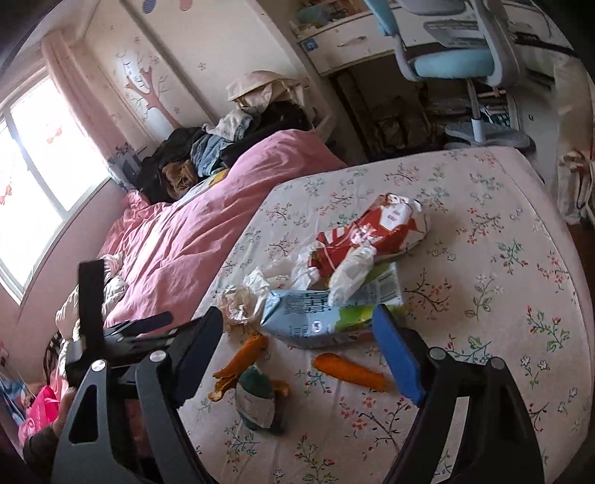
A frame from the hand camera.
(1) What's the depth to the small dark-green wrapper in m?
Solution: 0.150 m
(2) What's the range from the camera to the red-and-white snack bag in m?
Solution: 0.234 m
(3) Estimate how far from the lens the crumpled white plastic bag at 253,294 is. (Unit: m)
Solution: 0.255 m
(4) How far off is the surface at 174,193 from whoever took this picture in m?
Solution: 1.051 m
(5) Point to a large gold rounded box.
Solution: I can't tell, because I don't see any large gold rounded box.
(6) How far does the camera sit from the floral bedsheet at 483,231 in m?
Solution: 0.180 m
